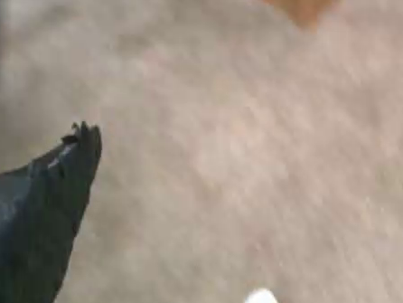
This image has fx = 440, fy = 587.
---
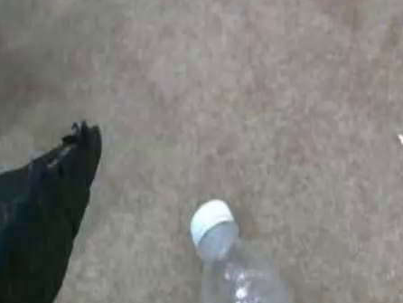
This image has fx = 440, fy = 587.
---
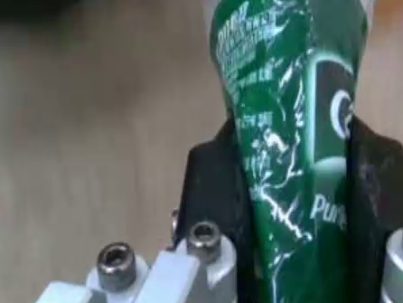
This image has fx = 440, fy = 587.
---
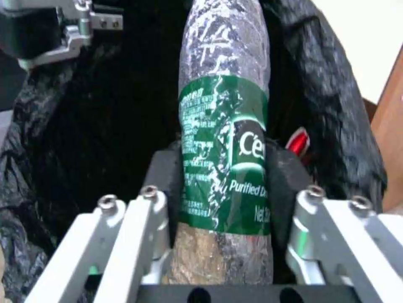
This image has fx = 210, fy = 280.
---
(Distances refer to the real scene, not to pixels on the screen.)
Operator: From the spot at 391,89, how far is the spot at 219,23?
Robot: 13.7 inches
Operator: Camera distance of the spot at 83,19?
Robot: 6.5 inches
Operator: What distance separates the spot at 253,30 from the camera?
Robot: 4.7 inches
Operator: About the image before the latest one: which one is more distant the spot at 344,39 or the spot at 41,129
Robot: the spot at 41,129
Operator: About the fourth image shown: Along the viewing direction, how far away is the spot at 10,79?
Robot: 19.3 inches
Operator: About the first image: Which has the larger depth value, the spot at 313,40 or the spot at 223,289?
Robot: the spot at 313,40
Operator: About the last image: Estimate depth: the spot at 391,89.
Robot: 12.4 inches
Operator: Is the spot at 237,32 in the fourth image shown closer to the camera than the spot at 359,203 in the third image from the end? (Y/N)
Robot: Y
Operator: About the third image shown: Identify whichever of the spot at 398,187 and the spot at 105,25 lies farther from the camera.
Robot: the spot at 105,25
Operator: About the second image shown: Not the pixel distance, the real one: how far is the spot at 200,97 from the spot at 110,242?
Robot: 5.4 inches
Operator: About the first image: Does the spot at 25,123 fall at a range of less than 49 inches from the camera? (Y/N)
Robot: Y
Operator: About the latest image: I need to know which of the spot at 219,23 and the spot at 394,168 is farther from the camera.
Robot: the spot at 394,168
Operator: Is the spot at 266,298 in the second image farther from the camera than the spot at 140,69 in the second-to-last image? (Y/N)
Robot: N
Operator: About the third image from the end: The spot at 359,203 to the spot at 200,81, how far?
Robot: 7.0 inches
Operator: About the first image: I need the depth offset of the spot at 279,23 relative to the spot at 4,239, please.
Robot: 22.1 inches
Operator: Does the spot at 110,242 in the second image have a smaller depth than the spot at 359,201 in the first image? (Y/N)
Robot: Y
